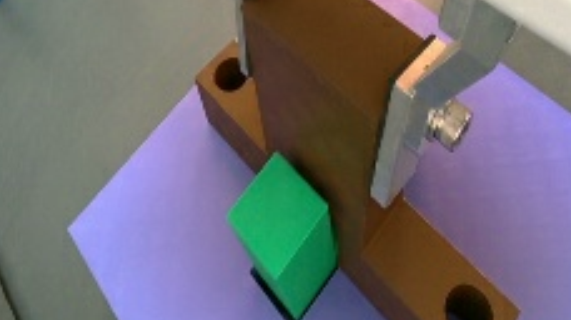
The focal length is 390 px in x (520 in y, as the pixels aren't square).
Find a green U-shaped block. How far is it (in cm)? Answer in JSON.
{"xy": [279, 218], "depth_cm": 15.6}
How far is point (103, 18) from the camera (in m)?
0.370
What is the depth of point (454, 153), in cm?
21.5
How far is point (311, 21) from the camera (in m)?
0.138
